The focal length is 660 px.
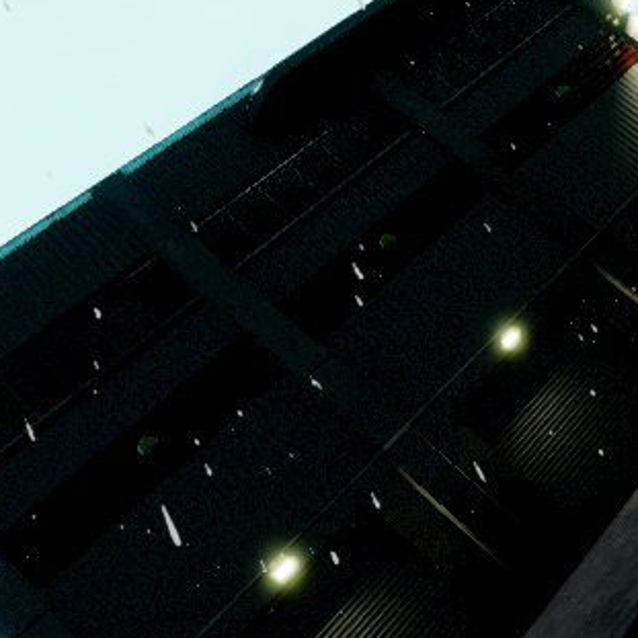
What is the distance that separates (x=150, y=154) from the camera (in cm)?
1886

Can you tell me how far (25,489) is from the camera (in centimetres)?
1424

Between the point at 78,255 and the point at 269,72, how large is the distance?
22.8 feet

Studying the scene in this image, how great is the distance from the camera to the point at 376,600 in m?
13.4

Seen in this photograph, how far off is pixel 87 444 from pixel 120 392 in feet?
4.50

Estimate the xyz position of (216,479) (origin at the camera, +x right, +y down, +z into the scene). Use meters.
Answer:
(-2.24, 3.62, 14.42)

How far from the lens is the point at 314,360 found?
15747 mm

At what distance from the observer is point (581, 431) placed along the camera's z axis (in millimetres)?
15496

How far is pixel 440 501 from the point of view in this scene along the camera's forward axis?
13991mm

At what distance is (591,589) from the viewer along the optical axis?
35.5ft

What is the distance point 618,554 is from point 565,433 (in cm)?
462

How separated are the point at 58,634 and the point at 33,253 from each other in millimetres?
9177

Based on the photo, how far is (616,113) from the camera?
2052cm

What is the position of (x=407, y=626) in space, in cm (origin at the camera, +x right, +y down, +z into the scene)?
(189, 663, 1309)

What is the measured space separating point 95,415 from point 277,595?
18.9 feet

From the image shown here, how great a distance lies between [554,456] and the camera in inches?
596

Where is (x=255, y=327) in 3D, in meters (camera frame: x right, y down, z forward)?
(-1.46, 0.33, 16.17)

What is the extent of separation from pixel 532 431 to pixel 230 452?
7255mm
